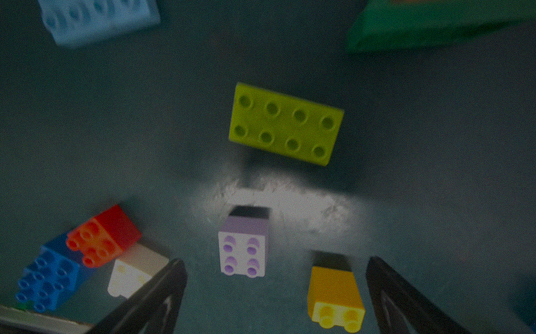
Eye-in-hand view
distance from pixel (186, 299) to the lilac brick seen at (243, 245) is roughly 10.1 centimeters
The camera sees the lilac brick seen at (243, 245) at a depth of 13.0 centimeters.
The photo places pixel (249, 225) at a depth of 13.8 centimeters.
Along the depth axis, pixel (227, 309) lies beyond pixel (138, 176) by 2.9 centimeters.
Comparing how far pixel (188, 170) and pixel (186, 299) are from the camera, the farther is pixel (186, 299).
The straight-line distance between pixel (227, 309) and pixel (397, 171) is 18.1 centimeters.
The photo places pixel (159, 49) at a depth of 12.0 centimeters.
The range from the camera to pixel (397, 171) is 12.4 centimeters.
